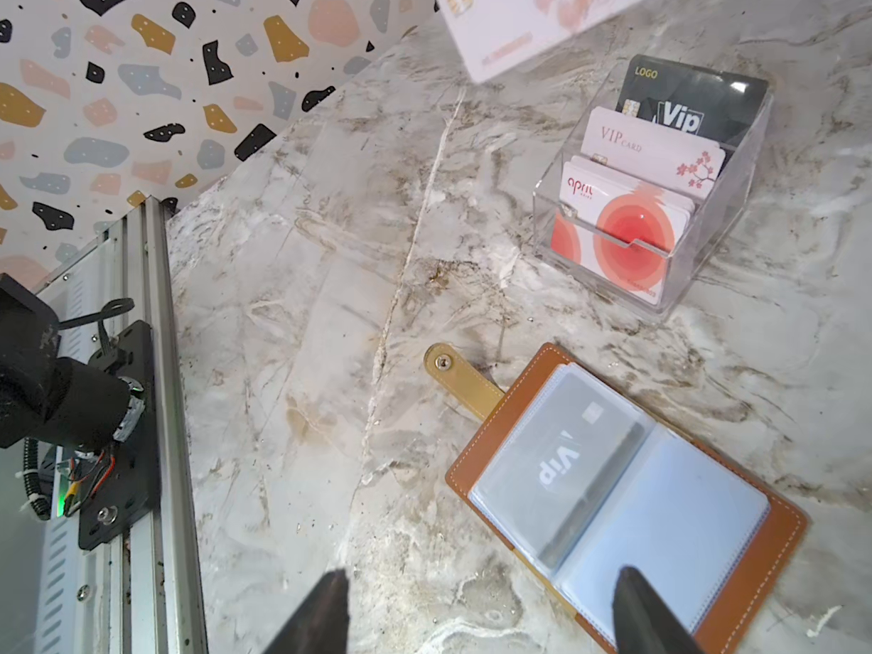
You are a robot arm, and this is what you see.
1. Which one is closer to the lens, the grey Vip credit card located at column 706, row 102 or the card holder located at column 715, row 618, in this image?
The card holder.
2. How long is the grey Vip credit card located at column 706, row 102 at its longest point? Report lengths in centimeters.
8.2 cm.
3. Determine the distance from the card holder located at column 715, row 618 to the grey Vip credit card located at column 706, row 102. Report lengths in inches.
9.9 in.
